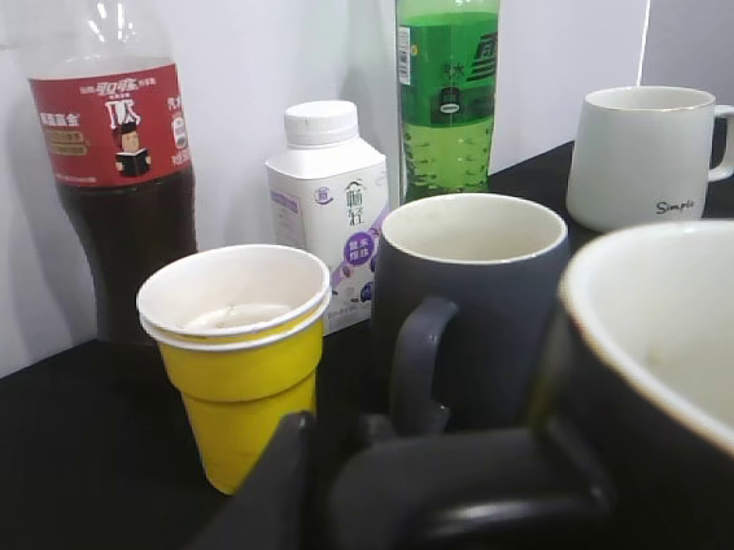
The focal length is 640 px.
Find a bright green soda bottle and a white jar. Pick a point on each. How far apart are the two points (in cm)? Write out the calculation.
Bright green soda bottle: at (446, 38), depth ≈ 37.3 cm
White jar: at (328, 180), depth ≈ 32.8 cm
Gap across the image ≈ 11.3 cm
Depth gap = 37.3 - 32.8 = 4.5 cm
Distance = sqrt(gap across the image^2 + depth gap^2) = sqrt(11.3^2 + 4.5^2) = 12.2 cm
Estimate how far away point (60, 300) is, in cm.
36.5
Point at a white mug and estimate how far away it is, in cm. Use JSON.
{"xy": [639, 171], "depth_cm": 43.3}
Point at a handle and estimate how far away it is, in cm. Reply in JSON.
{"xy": [415, 414], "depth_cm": 23.7}
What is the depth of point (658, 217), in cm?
44.0
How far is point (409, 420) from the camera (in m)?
0.24
